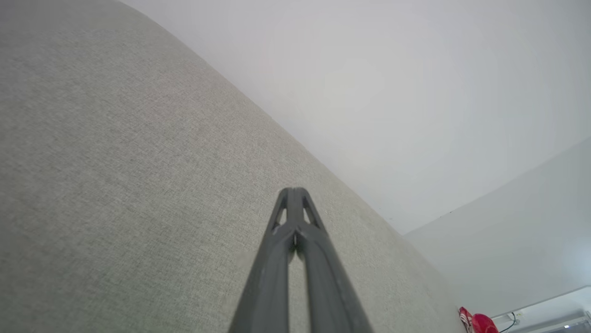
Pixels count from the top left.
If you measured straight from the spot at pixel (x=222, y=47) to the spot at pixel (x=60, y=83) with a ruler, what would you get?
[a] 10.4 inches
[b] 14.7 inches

b

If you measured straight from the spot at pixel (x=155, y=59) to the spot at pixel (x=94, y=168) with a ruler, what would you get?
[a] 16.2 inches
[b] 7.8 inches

b

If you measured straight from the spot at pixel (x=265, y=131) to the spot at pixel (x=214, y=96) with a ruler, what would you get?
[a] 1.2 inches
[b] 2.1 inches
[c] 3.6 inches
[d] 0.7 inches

c

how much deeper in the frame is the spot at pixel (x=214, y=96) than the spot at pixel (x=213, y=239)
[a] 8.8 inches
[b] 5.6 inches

b

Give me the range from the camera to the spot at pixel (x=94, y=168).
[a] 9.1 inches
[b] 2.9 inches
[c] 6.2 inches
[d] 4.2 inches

c

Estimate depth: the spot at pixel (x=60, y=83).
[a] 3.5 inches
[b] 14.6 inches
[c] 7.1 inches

c

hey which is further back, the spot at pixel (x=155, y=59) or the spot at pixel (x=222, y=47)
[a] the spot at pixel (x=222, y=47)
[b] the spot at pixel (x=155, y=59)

a

